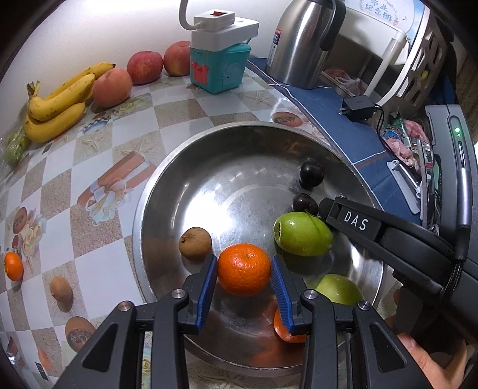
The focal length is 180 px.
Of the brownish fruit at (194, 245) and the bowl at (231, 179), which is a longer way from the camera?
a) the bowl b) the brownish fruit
a
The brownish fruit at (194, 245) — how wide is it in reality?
1.0 inches
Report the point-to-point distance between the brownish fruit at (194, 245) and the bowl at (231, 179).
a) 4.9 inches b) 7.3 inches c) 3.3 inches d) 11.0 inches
c
